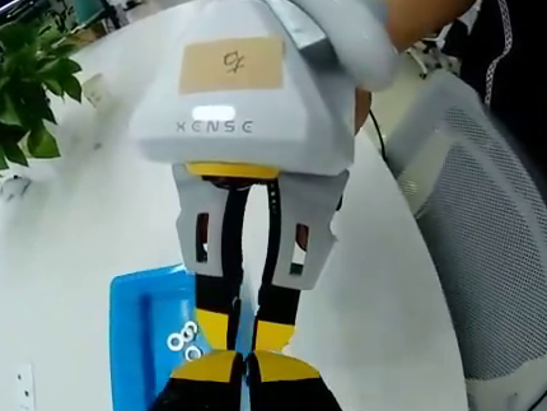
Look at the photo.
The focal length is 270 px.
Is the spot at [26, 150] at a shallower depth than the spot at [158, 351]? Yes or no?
no
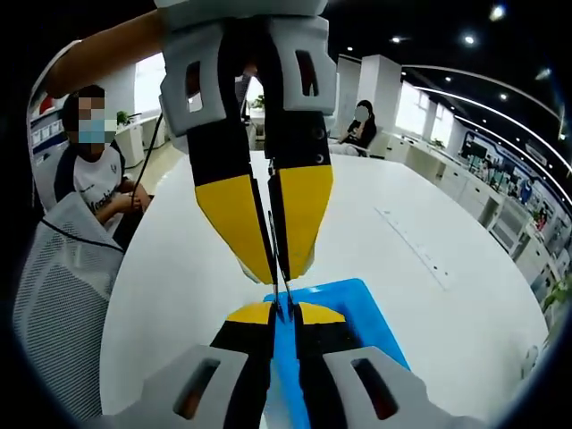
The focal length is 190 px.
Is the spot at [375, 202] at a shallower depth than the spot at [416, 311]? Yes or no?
no
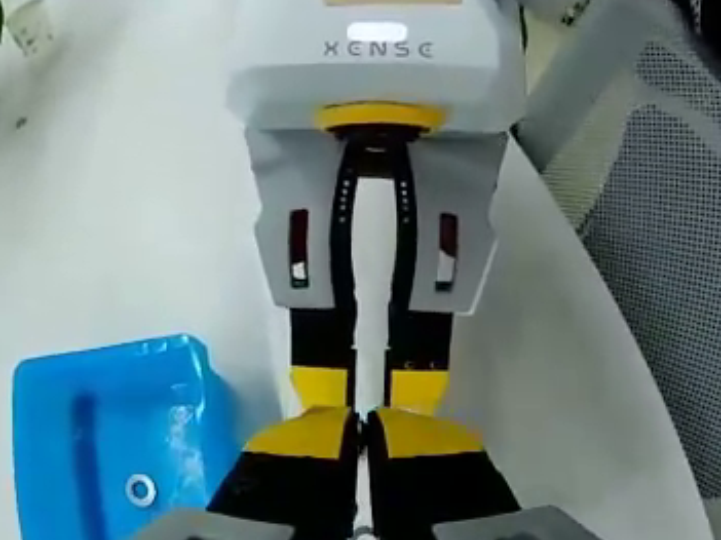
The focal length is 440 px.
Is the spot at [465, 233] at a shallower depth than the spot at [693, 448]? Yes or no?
yes
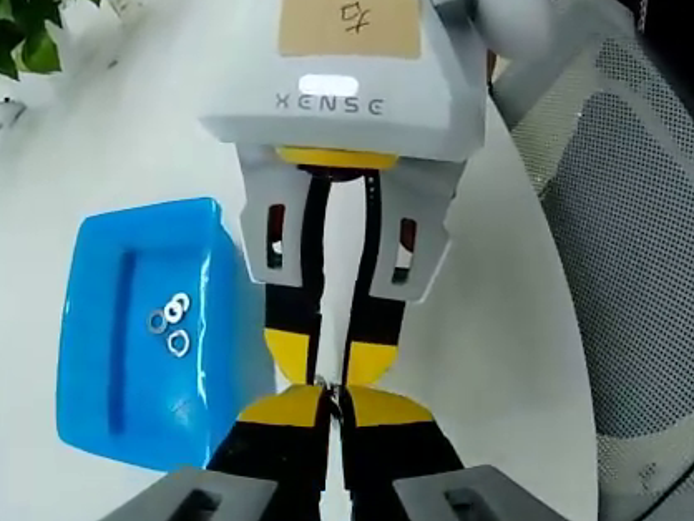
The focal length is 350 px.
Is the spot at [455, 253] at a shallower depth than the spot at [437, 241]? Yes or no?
no
